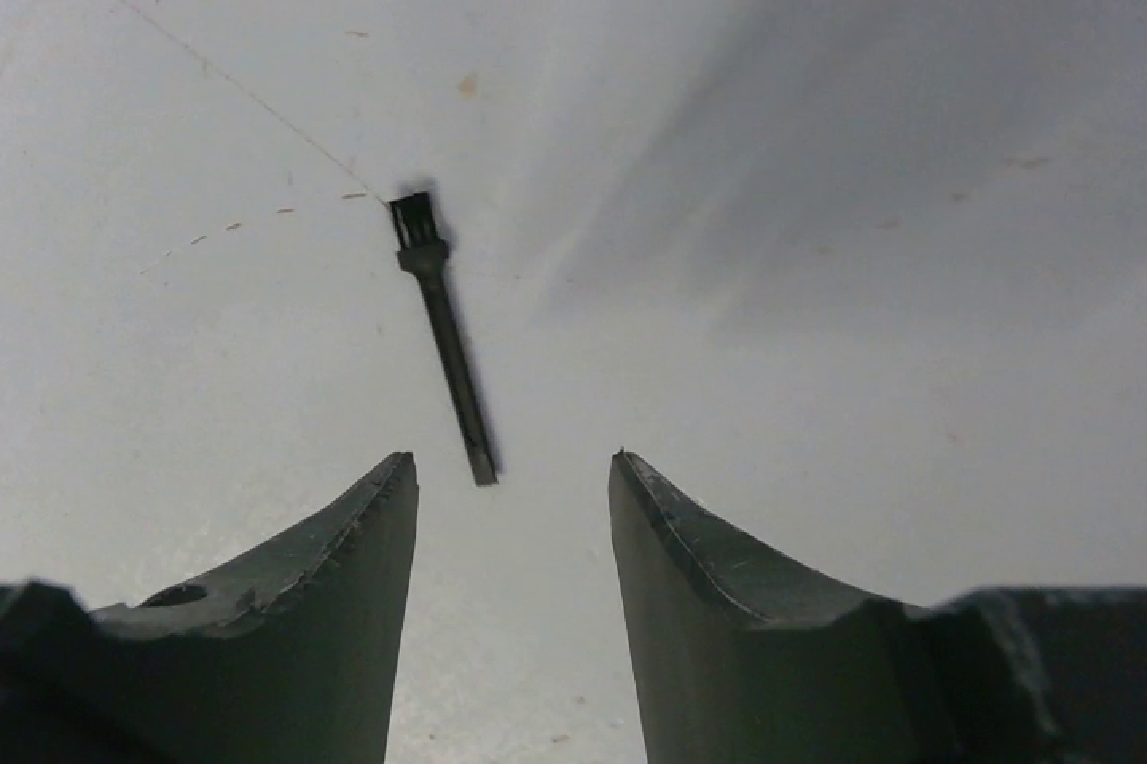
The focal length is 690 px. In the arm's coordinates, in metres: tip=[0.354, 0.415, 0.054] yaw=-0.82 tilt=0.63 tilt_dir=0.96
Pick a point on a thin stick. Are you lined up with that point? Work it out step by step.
Thin stick: pixel (448, 343)
Going straight down, the gripper lands at: (534, 412)
Gap right in the image ≈ -0.023 m
Gap up in the image ≈ 0.018 m
Image right, in the arm's axes = (cos(yaw), sin(yaw)) = (cos(-0.82), sin(-0.82)) = (0.682, -0.731)
Image up, in the arm's axes = (-sin(yaw), cos(yaw)) = (0.731, 0.682)
Move = gap right · image right + gap up · image up = -0.023 · (0.682, -0.731) + 0.018 · (0.731, 0.682) = (-0.003, 0.029) m
Goal = tip + move = (0.354, 0.415) + (-0.003, 0.029) = (0.351, 0.444) m
Distance to move = √((-0.003)² + 0.029²) = 0.029 m
Lined up (within 0.02 m)? 0.029 ≥ 0.02, so no
